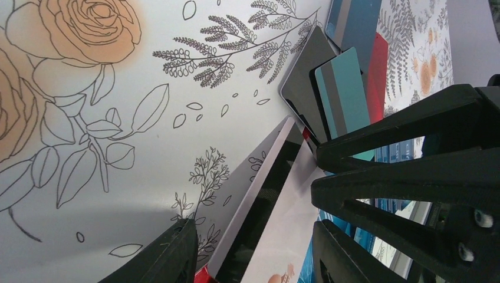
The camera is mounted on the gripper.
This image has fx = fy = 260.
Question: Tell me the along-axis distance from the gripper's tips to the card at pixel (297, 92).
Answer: Ignoring sideways offset, the card at pixel (297, 92) is ahead of the fingertips along the approach axis by 2.6 in.

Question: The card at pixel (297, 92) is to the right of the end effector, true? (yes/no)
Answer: yes

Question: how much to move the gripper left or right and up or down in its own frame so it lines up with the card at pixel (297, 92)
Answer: Aligning the claw with the card at pixel (297, 92) in gripper coordinates takes 0.9 in to the right and 1.4 in up.

